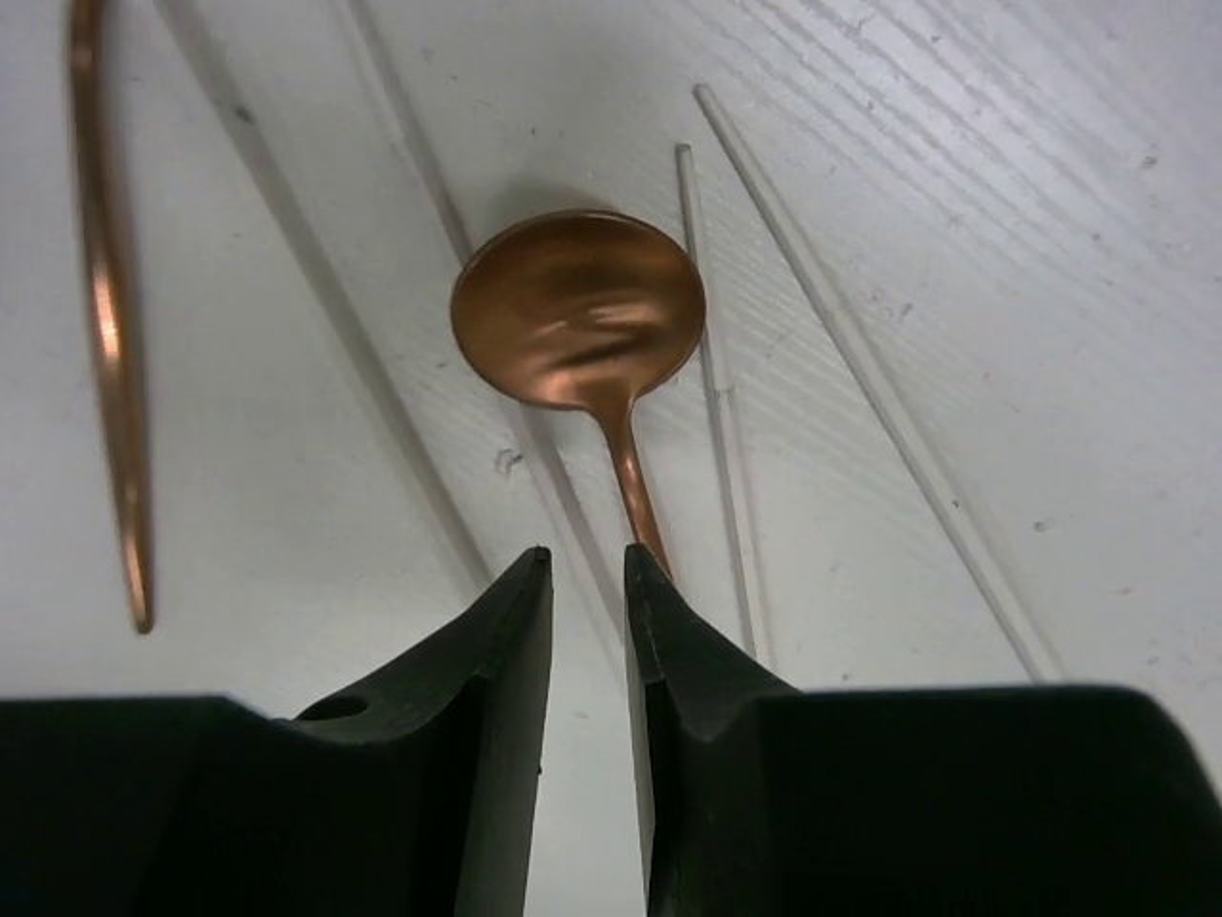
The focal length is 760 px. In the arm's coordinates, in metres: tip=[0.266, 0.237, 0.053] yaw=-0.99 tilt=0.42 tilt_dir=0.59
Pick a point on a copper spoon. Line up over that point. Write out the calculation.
Copper spoon: pixel (579, 306)
Where the gripper would land: (593, 485)
Error right in the image ≈ -0.001 m
Error up in the image ≈ 0.047 m
Image right, in the arm's axes = (cos(yaw), sin(yaw)) = (cos(-0.99), sin(-0.99)) = (0.549, -0.836)
Image up, in the arm's axes = (-sin(yaw), cos(yaw)) = (0.836, 0.549)
Move = error right × image right + error up × image up = -0.001 × (0.549, -0.836) + 0.047 × (0.836, 0.549) = (0.039, 0.027) m
New position = tip + move = (0.266, 0.237) + (0.039, 0.027) = (0.305, 0.264) m
Length of the move = √(0.039² + 0.027²) = 0.047 m
Lined up already (within 0.02 m)? 0.047 ≥ 0.02, so no
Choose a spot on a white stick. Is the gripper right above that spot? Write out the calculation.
White stick: pixel (1020, 629)
Where the gripper would land: (593, 485)
Error right in the image ≈ 0.110 m
Error up in the image ≈ -0.045 m
Image right, in the arm's axes = (cos(yaw), sin(yaw)) = (cos(-0.99), sin(-0.99)) = (0.549, -0.836)
Image up, in the arm's axes = (-sin(yaw), cos(yaw)) = (0.836, 0.549)
Move = error right × image right + error up × image up = 0.110 × (0.549, -0.836) + (-0.045) × (0.836, 0.549) = (0.023, -0.117) m
New position = tip + move = (0.266, 0.237) + (0.023, -0.117) = (0.289, 0.120) m
Length of the move = √(0.023² + (-0.117)²) = 0.119 m
Lined up (within 0.02 m)? 0.119 ≥ 0.02, so no
